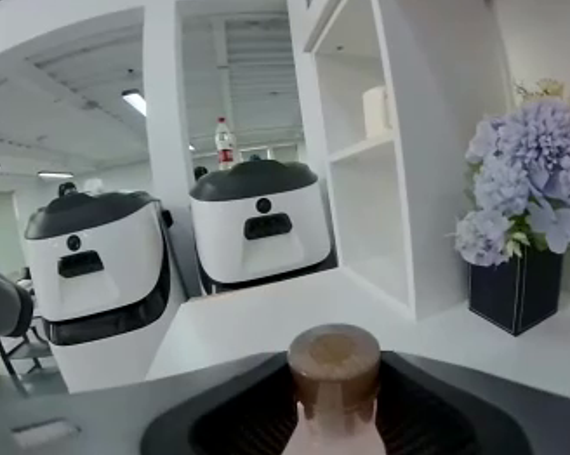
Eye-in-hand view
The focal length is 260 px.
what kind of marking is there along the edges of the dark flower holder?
thin pale lines, like stitching
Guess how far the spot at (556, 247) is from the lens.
124 mm
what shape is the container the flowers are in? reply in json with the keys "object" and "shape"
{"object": "flower container", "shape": "boxy, with flat square sides"}
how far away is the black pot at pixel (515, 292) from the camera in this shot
211 mm
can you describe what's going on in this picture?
it's a bright indoor space with two white machines with dark tops standing behind a white counter and shelving unit. there are pale purple flowers on the right. up close at the bottom there's something with a rounded brown top and a pale pinkish body, in front of a dark recessed area.
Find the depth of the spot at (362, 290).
461 mm
